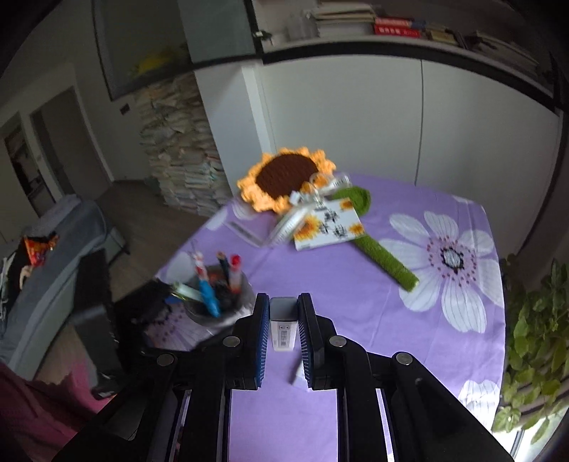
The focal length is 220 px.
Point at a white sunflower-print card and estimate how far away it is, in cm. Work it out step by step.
Position in the image: (334, 223)
Edge pixels: (301, 227), (358, 216)
Size in pixels = sqrt((358 - 301)^2 + (227 - 216)^2) = 58 px
Physical size: about 9.4 cm
Distance = focal length * physical size / size in pixels = 220 * 9.4 / 58 = 35.7 cm
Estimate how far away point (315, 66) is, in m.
0.492
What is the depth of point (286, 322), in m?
0.121
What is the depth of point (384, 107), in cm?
49.2
